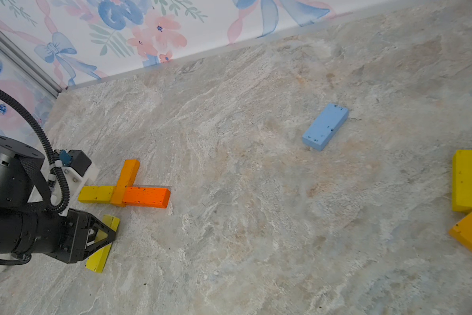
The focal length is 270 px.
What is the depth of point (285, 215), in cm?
35.3
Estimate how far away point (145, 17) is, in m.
0.56
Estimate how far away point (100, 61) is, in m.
0.70
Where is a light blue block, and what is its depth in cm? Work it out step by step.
Location: (335, 114)
Opposite edges: (310, 146), (340, 106)
Span in the image = √((340 − 310)² + (146 − 106)²) = 50 px
Actual span ≈ 6.7 cm
Depth = focal length × actual span / span in the image = 270 × 6.7 / 50 = 36.2 cm
